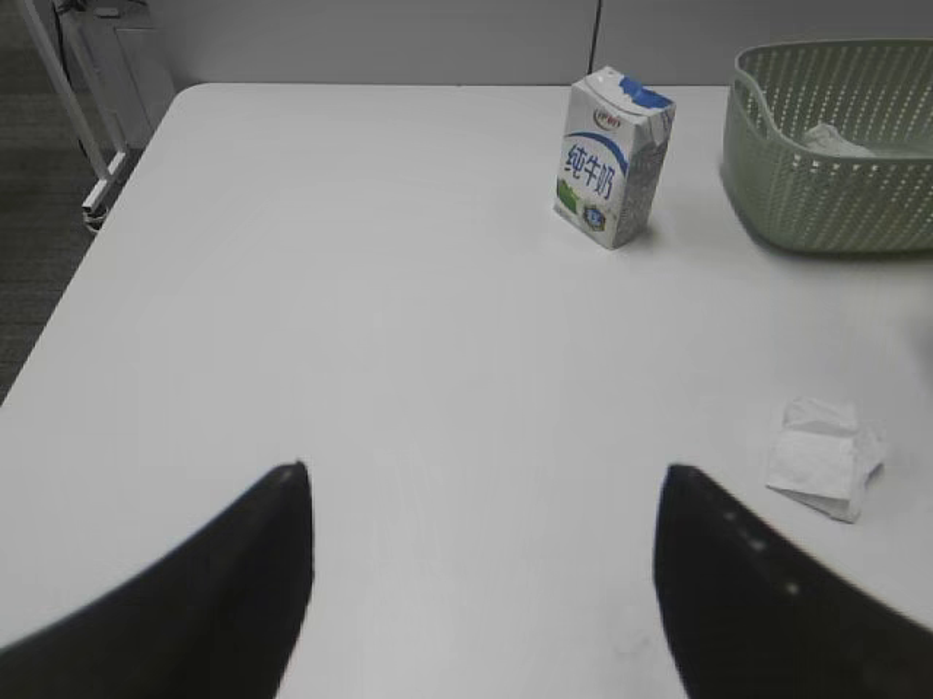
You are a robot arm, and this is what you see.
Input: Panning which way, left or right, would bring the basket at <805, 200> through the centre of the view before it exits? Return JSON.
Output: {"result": "right"}
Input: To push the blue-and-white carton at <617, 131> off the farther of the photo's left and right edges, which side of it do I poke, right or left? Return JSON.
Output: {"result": "right"}
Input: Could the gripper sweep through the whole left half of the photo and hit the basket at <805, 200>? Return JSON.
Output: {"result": "no"}
